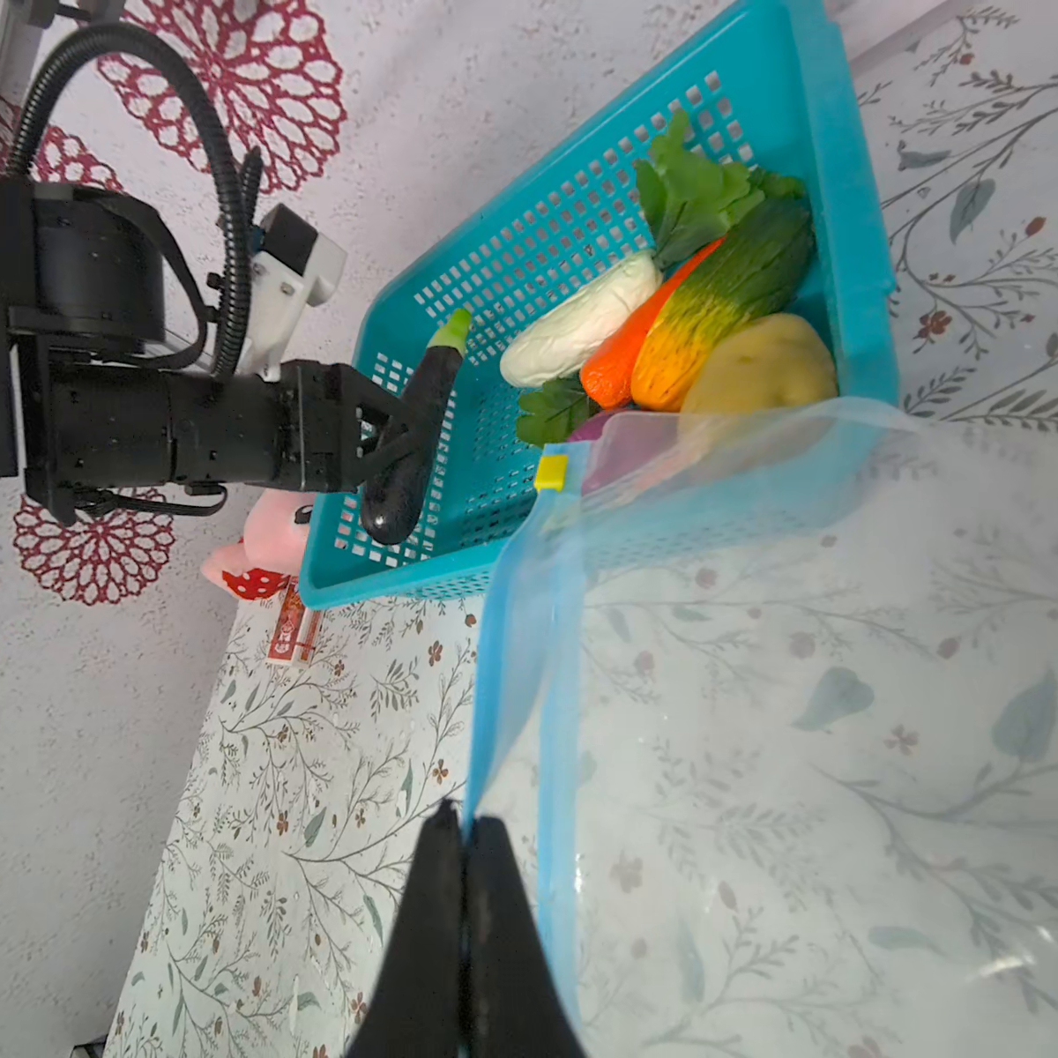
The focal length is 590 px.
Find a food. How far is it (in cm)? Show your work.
Position in the image: (556, 343)
Edge pixels: (507, 380), (658, 271)
Size in the image = sqrt((658 - 507)**2 + (380 - 271)**2) = 186 px
Physical size ~ 12.1 cm
Depth = focal length * physical size / size in the image = 590 * 12.1 / 186 = 38.4 cm
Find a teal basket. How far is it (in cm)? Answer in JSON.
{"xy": [763, 85], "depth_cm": 30.4}
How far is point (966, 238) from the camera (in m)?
0.279
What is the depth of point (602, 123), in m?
0.340
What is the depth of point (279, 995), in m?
0.427
